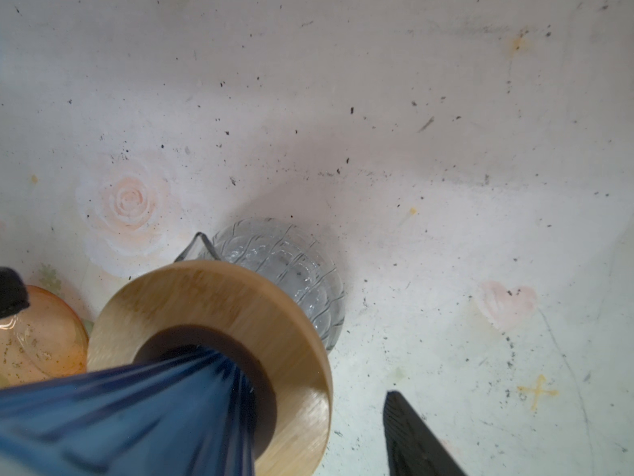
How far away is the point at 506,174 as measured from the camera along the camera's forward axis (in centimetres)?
17.6

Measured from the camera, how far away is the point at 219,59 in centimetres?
18.8

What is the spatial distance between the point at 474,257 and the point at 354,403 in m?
0.14

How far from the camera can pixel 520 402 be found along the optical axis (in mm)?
196

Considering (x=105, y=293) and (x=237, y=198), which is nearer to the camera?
(x=237, y=198)

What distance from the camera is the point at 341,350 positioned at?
0.680ft

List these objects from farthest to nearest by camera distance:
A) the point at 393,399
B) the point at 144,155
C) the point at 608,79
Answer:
the point at 144,155
the point at 608,79
the point at 393,399

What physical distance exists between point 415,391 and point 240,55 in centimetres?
25.9

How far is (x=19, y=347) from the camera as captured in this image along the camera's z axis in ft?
0.81

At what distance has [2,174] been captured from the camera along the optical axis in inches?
8.82

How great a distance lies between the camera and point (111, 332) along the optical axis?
0.329ft

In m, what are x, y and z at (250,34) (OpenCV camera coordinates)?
(-0.044, -0.124, 0.183)

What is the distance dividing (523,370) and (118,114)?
1.126ft

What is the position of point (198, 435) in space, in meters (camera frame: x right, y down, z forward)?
(-0.029, 0.045, 0.063)

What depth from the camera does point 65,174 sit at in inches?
8.52

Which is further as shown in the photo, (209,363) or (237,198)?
(237,198)

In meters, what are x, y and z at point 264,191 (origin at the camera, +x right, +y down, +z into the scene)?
(-0.039, -0.031, 0.197)

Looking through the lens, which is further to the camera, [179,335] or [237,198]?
[237,198]

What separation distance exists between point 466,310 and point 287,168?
15.7 cm

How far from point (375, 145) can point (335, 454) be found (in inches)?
9.15

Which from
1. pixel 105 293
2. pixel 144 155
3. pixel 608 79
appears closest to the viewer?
pixel 608 79

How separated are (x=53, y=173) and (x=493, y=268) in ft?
1.12

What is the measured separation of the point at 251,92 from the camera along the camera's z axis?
188 mm
